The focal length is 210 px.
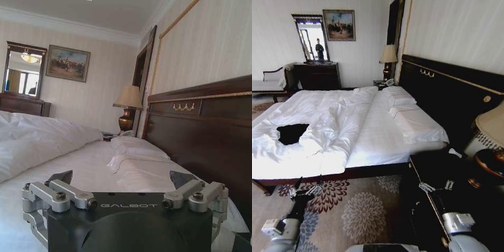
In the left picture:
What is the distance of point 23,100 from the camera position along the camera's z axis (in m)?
3.46

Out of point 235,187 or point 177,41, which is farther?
point 177,41

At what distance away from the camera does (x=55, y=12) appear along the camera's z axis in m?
3.60

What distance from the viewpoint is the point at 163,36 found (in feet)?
8.47

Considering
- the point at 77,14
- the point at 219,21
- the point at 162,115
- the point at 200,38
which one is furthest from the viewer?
the point at 77,14

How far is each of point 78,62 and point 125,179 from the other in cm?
349.0

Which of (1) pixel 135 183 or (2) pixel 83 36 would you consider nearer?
(1) pixel 135 183

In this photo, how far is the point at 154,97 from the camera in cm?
228.7

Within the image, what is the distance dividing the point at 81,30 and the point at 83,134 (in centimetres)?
299.7

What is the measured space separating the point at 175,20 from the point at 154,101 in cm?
85.7

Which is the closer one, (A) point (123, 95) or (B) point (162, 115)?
(B) point (162, 115)

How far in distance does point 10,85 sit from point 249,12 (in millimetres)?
3952

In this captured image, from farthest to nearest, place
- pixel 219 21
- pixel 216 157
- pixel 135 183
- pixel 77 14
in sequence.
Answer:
pixel 77 14
pixel 219 21
pixel 216 157
pixel 135 183

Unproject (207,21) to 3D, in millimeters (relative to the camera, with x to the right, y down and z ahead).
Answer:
(583, -753, 1520)

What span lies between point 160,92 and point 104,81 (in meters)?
2.08

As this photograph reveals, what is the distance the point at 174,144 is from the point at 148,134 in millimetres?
771

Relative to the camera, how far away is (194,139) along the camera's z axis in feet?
4.37

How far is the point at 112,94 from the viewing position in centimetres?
415.8

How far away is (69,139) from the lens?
4.766 feet

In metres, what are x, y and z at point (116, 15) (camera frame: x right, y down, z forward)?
(-0.155, -1.835, 3.383)

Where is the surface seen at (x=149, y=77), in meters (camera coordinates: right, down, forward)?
(0.319, -0.697, 2.951)

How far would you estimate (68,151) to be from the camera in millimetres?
1463

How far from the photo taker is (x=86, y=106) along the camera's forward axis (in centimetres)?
410.1
